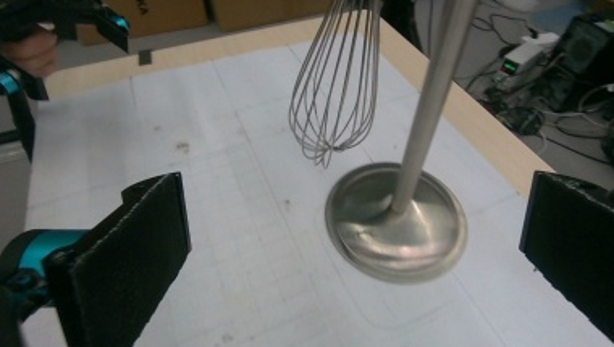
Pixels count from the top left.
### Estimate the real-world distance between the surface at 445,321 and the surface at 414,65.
15.7 inches

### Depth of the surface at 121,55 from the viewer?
67.5 inches

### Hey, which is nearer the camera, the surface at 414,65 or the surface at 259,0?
the surface at 414,65

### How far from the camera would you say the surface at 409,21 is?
55.3 inches

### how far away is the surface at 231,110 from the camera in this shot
19.0 inches

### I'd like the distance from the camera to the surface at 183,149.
17.1 inches

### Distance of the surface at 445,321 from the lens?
11.8 inches

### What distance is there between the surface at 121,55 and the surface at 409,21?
53.1 inches

